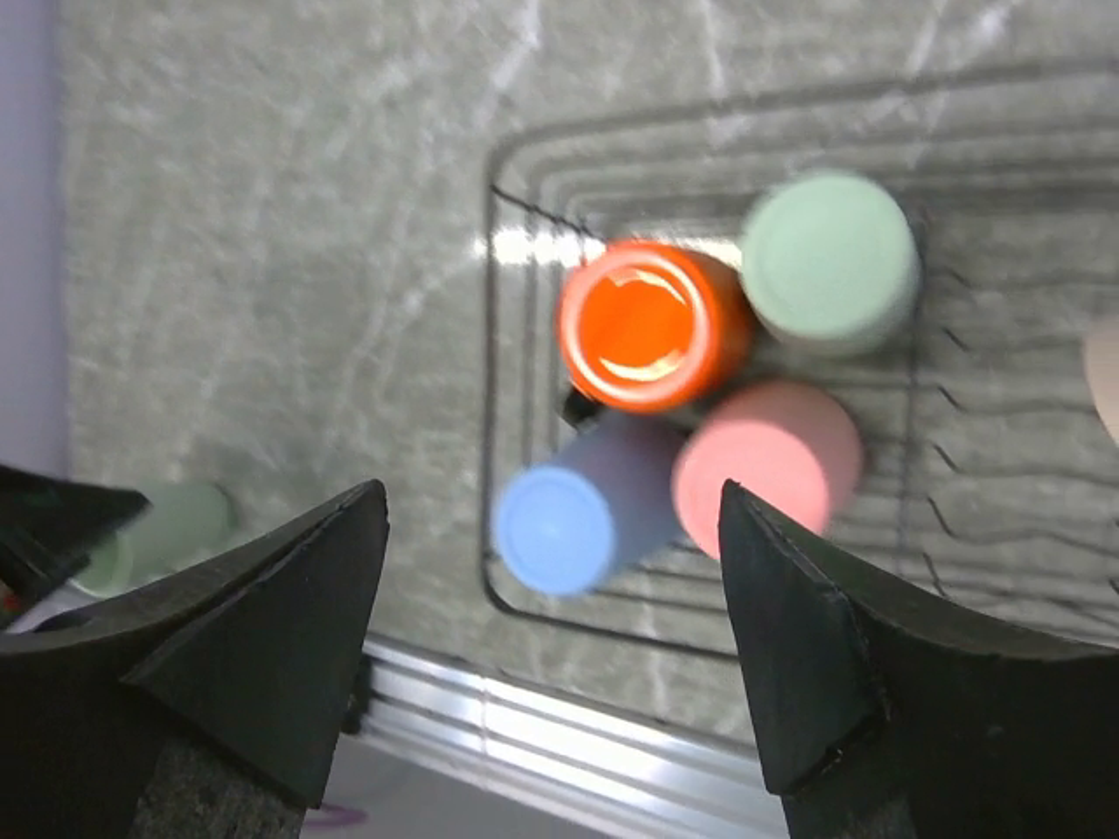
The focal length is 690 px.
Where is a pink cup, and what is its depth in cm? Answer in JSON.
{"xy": [778, 437], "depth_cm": 26.8}
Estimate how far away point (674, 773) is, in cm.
46.4
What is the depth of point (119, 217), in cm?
60.5
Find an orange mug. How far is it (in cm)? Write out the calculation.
Location: (654, 327)
Opposite edges: (633, 412), (674, 247)
Size in pixels = √((674 − 633)² + (412 − 247)²) = 170 px
True size ≈ 8.0 cm
Distance from the camera = focal length × true size / size in pixels = 690 × 8.0 / 170 = 32.5 cm
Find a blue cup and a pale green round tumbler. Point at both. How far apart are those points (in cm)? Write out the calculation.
Blue cup: at (584, 514), depth ≈ 29.9 cm
Pale green round tumbler: at (829, 249), depth ≈ 25.2 cm
Gap in the image plane ≈ 13.7 cm
Depth gap = 29.9 − 25.2 = 4.7 cm
Total distance = √(gap in the image plane² + depth gap²) = √(13.7² + 4.7²) = 14.5 cm
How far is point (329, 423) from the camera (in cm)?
54.1
